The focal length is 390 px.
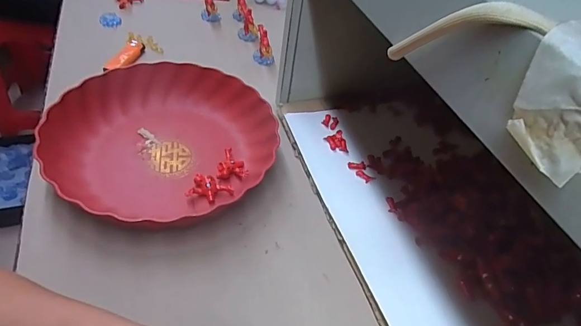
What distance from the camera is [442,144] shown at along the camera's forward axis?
511mm

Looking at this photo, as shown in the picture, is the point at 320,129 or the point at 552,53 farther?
the point at 320,129

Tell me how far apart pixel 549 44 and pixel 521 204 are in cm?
30.6

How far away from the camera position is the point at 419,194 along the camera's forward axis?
1.425ft

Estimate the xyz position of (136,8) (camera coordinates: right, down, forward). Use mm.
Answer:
(-295, -297, 744)

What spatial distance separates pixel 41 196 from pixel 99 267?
92 mm

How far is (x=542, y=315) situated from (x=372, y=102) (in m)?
0.328

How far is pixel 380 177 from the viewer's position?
46.3 centimetres

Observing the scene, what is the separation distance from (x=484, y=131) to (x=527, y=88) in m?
0.036

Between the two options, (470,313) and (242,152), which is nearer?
(470,313)

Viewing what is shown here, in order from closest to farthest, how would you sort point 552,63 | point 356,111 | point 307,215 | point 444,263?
point 552,63 → point 444,263 → point 307,215 → point 356,111

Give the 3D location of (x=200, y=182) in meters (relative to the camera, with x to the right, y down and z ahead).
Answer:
(-0.099, 0.022, 0.428)

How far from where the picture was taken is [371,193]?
44.7cm

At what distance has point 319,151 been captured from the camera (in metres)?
0.487

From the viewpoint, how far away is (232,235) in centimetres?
40.4

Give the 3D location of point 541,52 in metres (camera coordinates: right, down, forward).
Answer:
(0.110, -0.048, 0.170)

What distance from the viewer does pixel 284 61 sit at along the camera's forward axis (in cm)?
50.0

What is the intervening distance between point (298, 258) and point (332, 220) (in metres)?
0.055

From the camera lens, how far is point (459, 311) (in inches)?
13.85

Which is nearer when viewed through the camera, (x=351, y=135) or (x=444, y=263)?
(x=444, y=263)

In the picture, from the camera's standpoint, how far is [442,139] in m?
0.518

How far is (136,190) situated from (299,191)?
0.592 ft

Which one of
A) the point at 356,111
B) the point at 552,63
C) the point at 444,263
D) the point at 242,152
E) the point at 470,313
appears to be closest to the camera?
the point at 552,63
